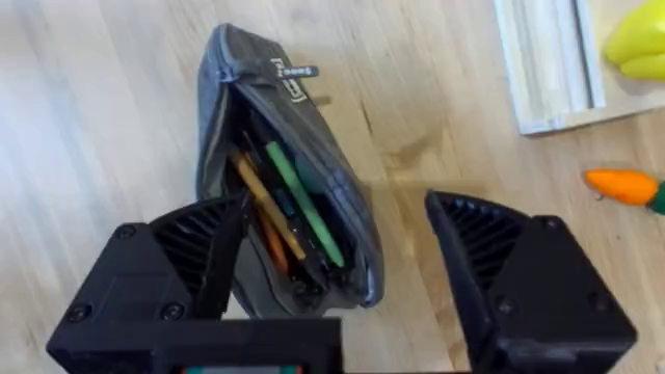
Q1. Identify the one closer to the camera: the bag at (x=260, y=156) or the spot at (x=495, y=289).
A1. spot at (x=495, y=289)

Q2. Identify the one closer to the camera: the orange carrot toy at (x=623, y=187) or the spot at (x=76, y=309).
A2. spot at (x=76, y=309)

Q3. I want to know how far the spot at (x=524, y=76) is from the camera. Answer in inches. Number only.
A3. 12.5

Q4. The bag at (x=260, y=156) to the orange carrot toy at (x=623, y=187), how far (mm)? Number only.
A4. 297

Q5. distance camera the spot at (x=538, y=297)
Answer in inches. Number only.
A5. 4.4

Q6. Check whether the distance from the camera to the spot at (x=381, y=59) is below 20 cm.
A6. no

